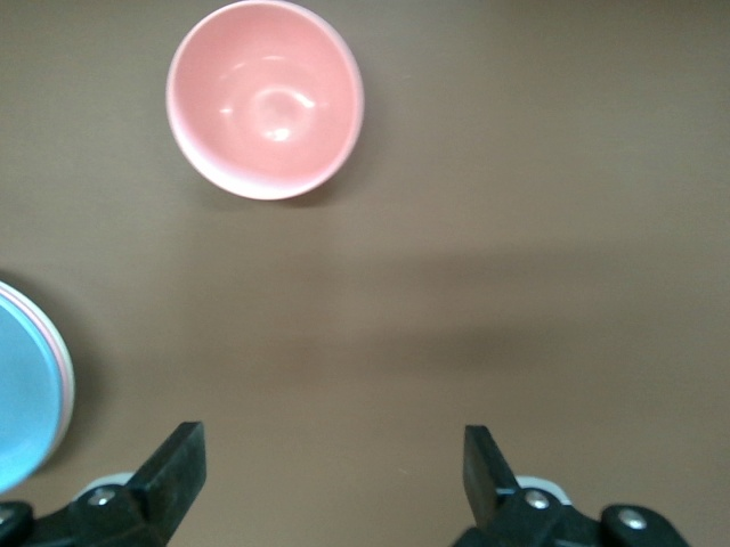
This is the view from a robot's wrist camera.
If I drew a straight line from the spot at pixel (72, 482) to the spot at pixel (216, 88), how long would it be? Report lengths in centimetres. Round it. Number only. 38
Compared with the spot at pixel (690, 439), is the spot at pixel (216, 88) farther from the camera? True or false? false
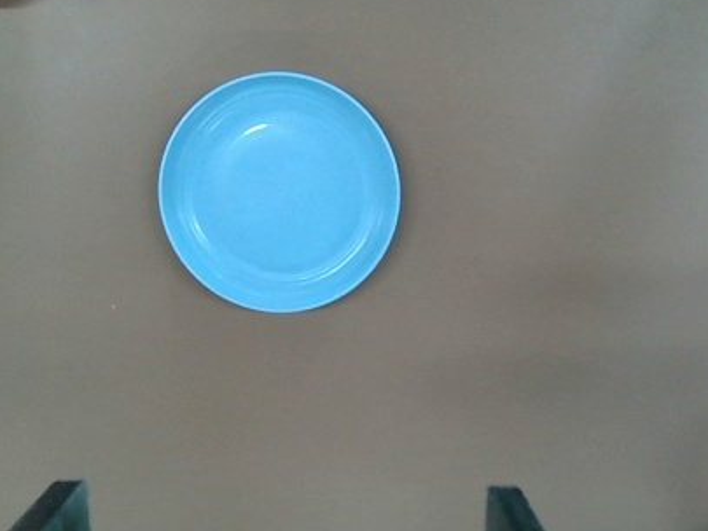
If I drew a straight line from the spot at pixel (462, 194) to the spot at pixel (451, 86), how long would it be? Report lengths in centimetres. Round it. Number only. 9
